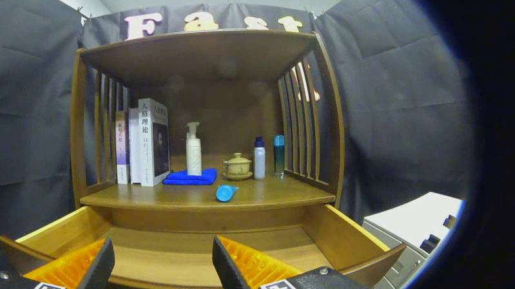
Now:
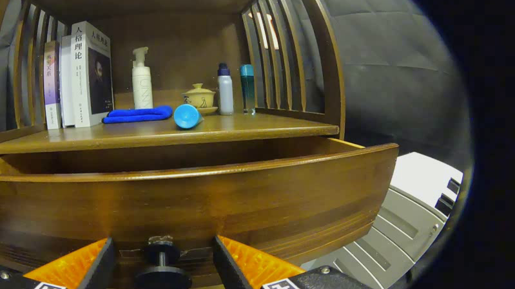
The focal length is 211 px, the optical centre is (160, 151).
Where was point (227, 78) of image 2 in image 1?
[261, 149]
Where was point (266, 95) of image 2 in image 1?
[293, 160]
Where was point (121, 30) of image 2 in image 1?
[176, 97]
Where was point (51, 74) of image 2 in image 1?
[122, 141]
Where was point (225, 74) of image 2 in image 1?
[260, 146]
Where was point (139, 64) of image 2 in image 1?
[192, 136]
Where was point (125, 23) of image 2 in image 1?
[179, 92]
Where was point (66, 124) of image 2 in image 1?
[133, 181]
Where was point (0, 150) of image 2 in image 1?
[88, 202]
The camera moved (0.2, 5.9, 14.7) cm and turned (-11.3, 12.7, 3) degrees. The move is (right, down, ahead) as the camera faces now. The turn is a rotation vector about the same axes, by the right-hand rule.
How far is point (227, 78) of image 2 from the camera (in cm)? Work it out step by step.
Match in image 1: (261, 149)
Lens distortion: too large to triangulate
Depth by eye ≈ 45.1 cm
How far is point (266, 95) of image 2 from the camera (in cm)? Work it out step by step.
Match in image 1: (293, 160)
Lens distortion: too large to triangulate
Depth by eye ≈ 46.9 cm
